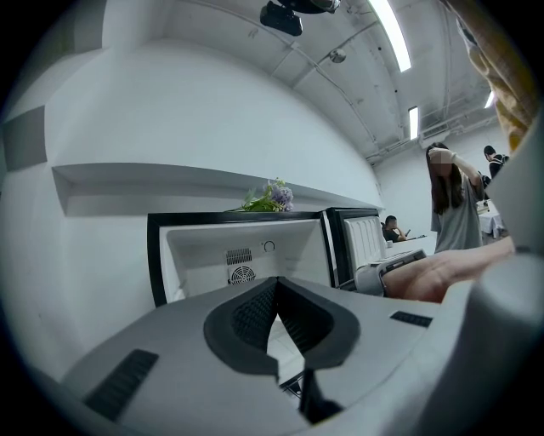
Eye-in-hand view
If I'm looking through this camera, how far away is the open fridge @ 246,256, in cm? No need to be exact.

Roughly 43cm.

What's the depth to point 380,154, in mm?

Somewhere near 3099mm.

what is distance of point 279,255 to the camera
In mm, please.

Its depth is about 497mm.

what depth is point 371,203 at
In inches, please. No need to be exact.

It's 79in away.

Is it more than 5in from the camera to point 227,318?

Nope.

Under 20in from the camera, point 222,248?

Yep.

